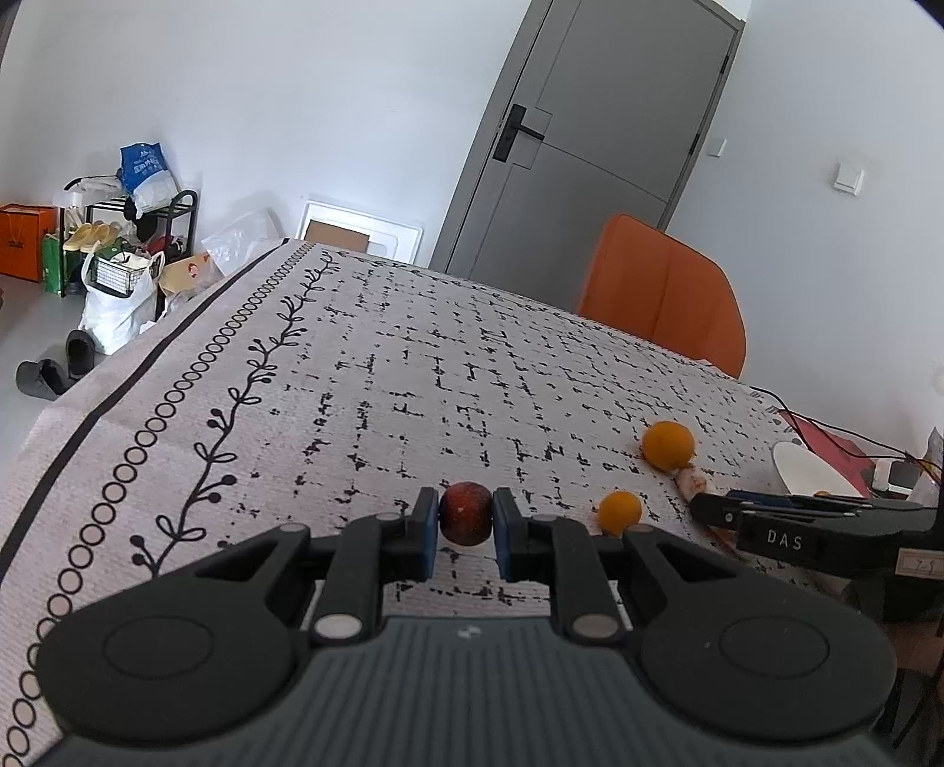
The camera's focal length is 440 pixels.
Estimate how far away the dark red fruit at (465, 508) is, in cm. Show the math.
Physical size ~ 2.0 cm
Edges: (465, 482), (465, 546)
Apparent size = 546 - 482 = 64 px
Distance from the camera = focal length * physical size / apparent size = 440 * 2.0 / 64 = 13.8 cm
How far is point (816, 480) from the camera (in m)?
0.329
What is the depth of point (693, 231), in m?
1.471
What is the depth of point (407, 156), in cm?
143.5
